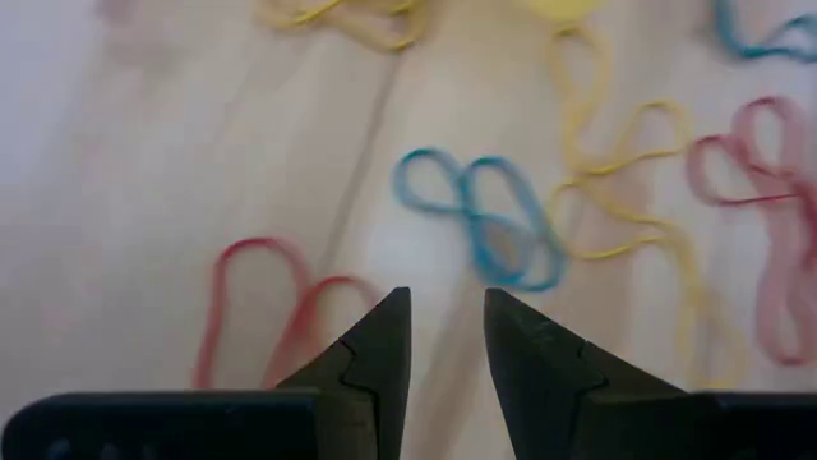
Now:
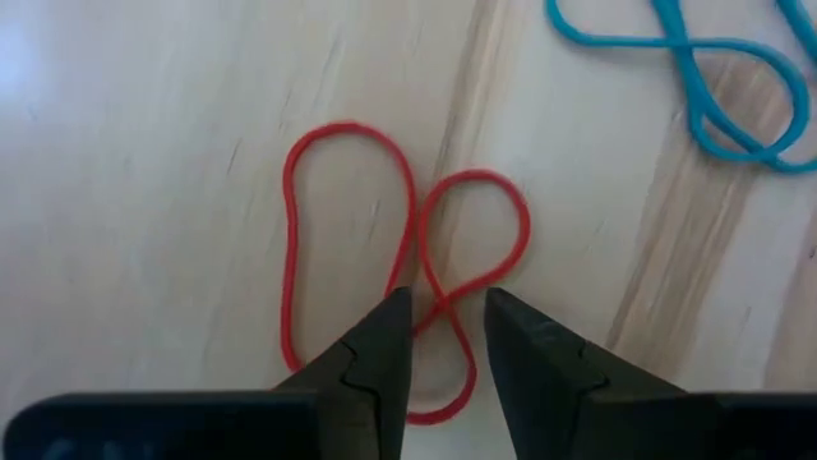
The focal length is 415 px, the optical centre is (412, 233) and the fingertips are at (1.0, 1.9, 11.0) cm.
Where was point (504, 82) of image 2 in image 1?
[369, 222]
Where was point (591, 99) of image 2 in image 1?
[420, 239]
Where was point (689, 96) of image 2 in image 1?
[477, 243]
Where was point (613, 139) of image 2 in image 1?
[432, 264]
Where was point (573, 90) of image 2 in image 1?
[410, 232]
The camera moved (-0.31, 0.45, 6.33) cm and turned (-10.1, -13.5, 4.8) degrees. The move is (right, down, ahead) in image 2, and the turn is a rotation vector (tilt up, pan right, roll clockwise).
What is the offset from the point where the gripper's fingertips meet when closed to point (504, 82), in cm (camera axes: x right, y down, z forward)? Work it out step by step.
In image 1: (369, 222)
Lens distortion: small
With the camera's turn undone = (369, 222) rotated by (10.1, 13.5, -4.8) degrees = (464, 147)
Disparity in y = 147 − 82 = 65 px
Pixels from centre = 147 − 233 = -86 px
Depth = (focal length × move down − pixels from centre × move ahead) ÷ disparity = (415 × 0.45 − (-86) × 6.33) ÷ 65 = (186.75 − (-544.38)) ÷ 65 = 731.13 ÷ 65 = 11.2 cm
Right of the camera = (x − centre x) × depth ÷ focal length = (504 − 412) × 11.2 ÷ 415 = 2.5 cm
Down from the camera = (y − centre y) × depth ÷ focal length = (82 − 233) × 11.2 ÷ 415 = -4.1 cm
From the fingertips = (right, down, depth) − fingertips = (2.5, -4.1, 11.2) − (1.0, 1.9, 11.0) = (1.5, -6.0, 0.2) cm
Would closing now pinch that exact spot? no
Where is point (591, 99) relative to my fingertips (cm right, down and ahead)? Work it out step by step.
In image 1: (420, 239)
Lens distortion: small
With the camera's turn undone = (420, 239) rotated by (10.1, 13.5, -4.8) degrees = (518, 159)
Disparity in x = 518 − 591 = -73 px
Pixels from centre = 518 − 412 = 106 px
Depth = (focal length × move right − pixels from centre × move ahead) ÷ disparity = (415 × (-0.31) − 106 × 6.33) ÷ (-73) = (-128.65 − 670.98) ÷ (-73) = -799.63 ÷ (-73) = 11.0 cm
Right of the camera = (x − centre x) × depth ÷ focal length = (591 − 412) × 11.0 ÷ 415 = 4.7 cm
Down from the camera = (y − centre y) × depth ÷ focal length = (99 − 233) × 11.0 ÷ 415 = -3.6 cm
From the fingertips = (right, down, depth) − fingertips = (4.7, -3.6, 11.0) − (1.0, 1.9, 11.0) = (3.7, -5.5, 0.0) cm
Would closing now pinch that exact spot? no
